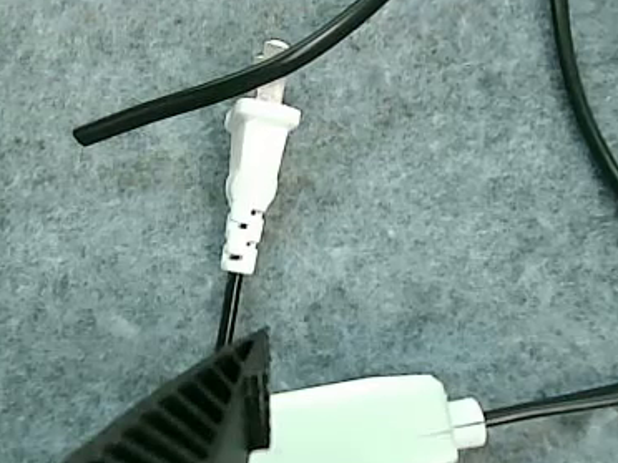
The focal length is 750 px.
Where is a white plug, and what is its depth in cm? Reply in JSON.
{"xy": [261, 121], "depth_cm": 16.6}
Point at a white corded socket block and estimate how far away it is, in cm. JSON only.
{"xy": [367, 433], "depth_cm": 14.1}
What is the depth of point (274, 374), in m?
0.172
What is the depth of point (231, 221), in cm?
17.0
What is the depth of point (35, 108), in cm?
19.6
